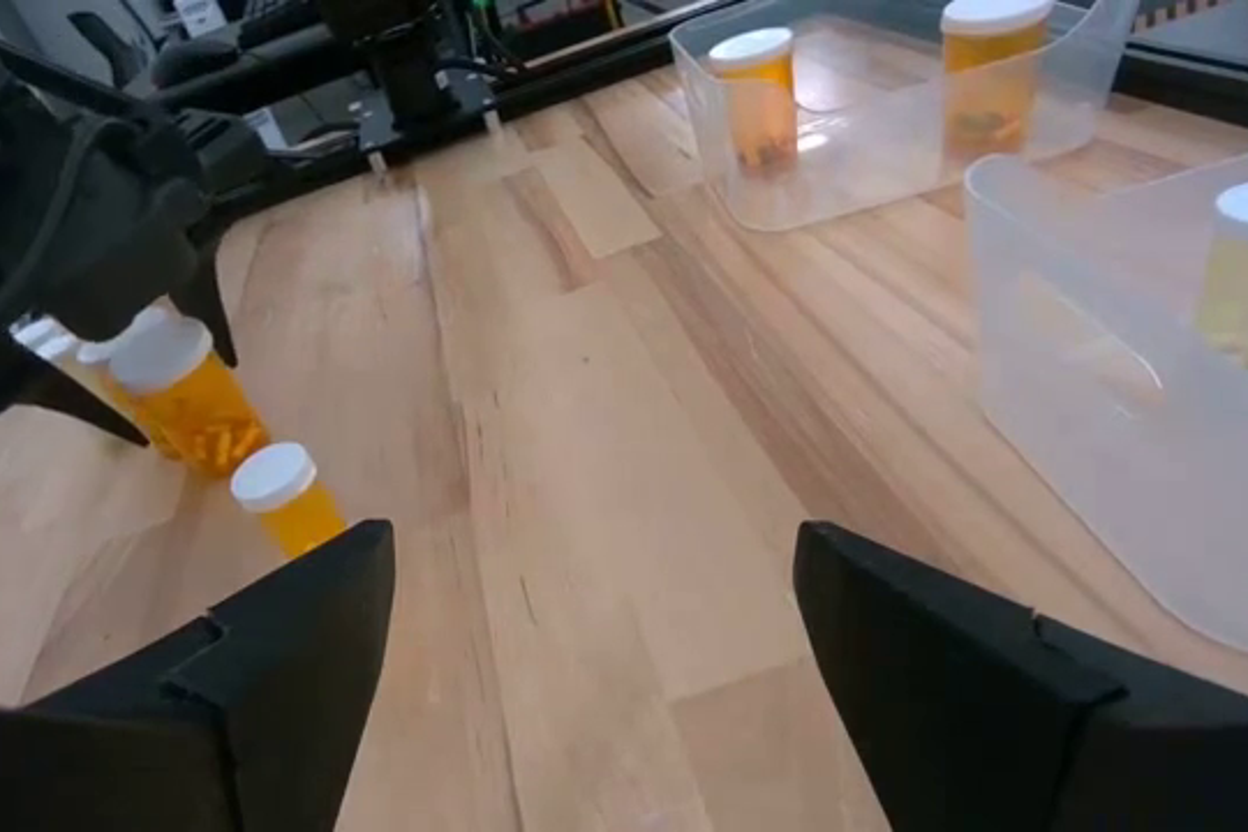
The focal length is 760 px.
[request] From where this photo was taken, how far away is the round white cap at <273, 477>? Give it in centimetres. Round it.
[reply] 24
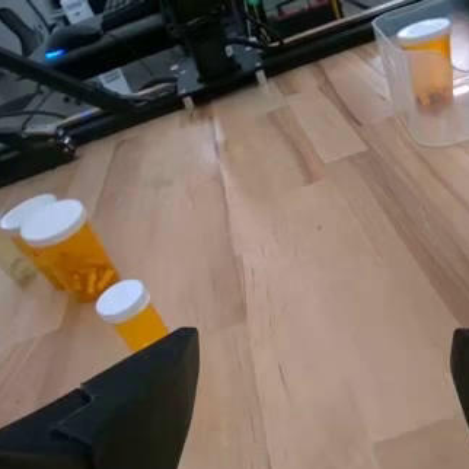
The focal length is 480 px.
[request] From where this photo was taken, how far away is the round white cap at <123, 300>? Give it in centimetres. Round it.
[reply] 24
